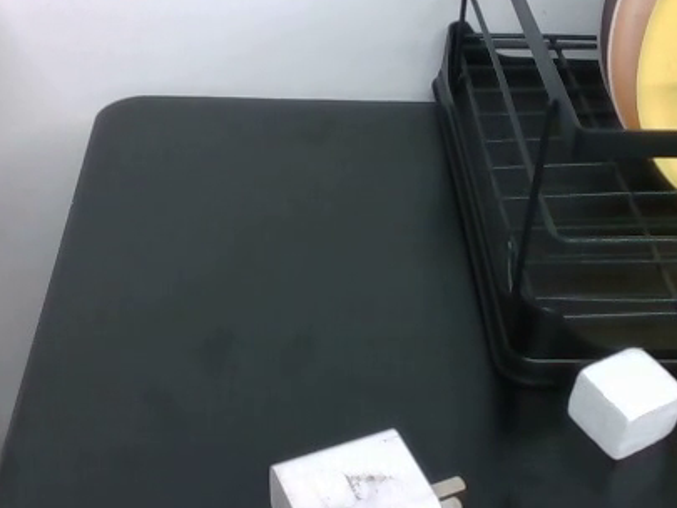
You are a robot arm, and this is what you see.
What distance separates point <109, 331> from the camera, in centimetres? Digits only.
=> 50.3
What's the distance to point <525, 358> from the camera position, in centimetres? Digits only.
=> 47.7
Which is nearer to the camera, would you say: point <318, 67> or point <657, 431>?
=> point <657, 431>
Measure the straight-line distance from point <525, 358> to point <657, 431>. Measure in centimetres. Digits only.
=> 7.1
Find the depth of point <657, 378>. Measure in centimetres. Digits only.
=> 44.4
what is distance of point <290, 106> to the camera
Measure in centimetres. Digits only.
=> 70.3
